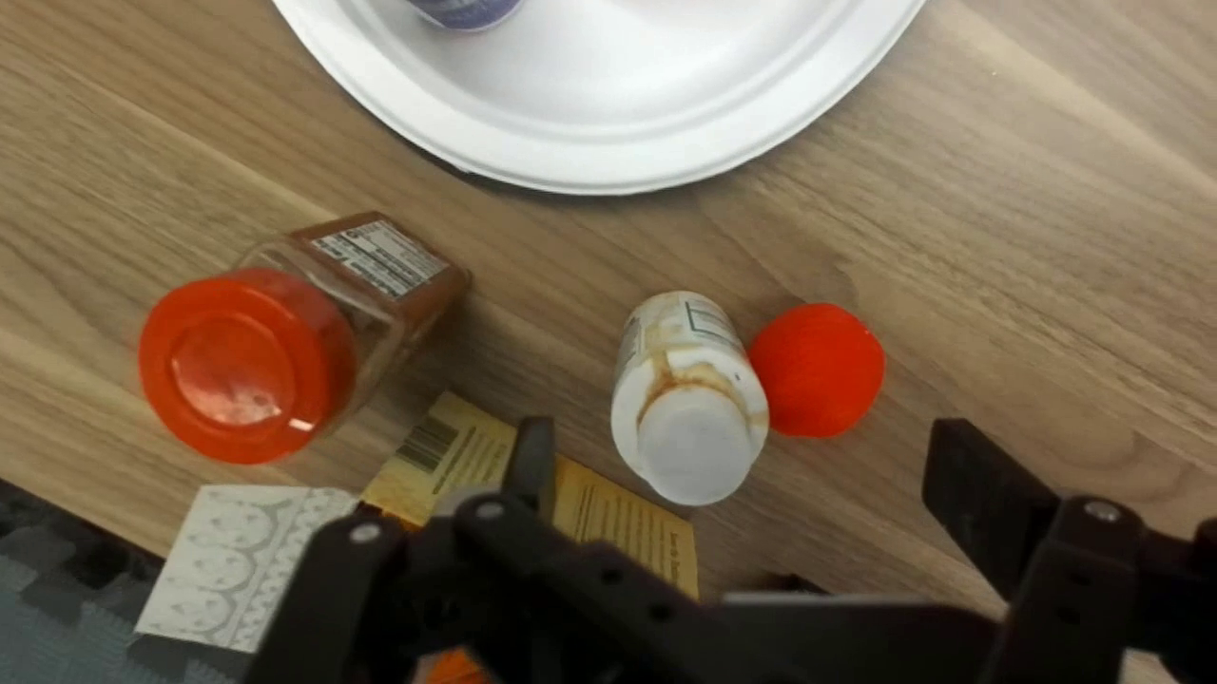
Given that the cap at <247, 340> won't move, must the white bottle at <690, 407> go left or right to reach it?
Left
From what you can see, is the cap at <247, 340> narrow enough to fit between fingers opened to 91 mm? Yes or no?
Yes
